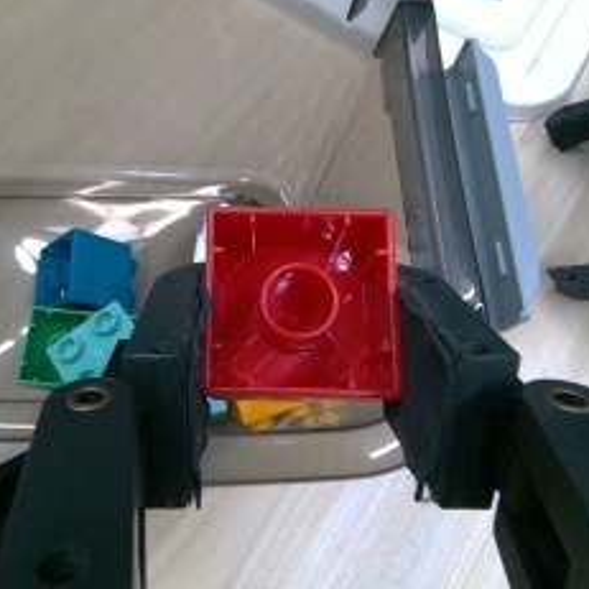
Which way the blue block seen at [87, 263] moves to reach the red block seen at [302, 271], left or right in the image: right.
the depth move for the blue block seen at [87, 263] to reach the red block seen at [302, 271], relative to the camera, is closer
